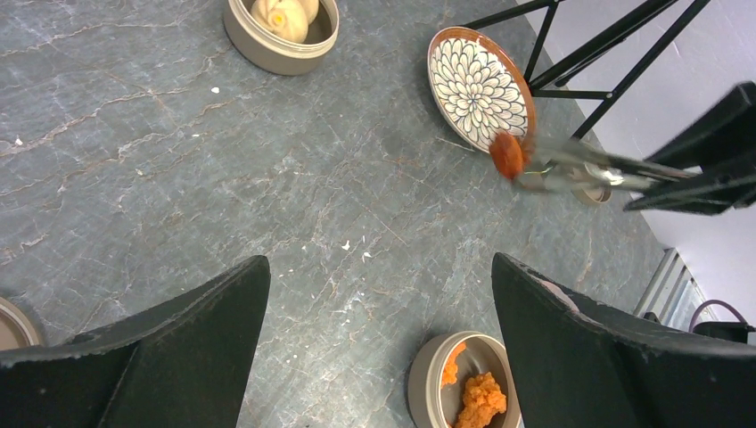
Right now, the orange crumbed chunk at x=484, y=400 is thirty-two centimetres from the gripper tips.
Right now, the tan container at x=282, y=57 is thirty-two centimetres from the gripper tips.
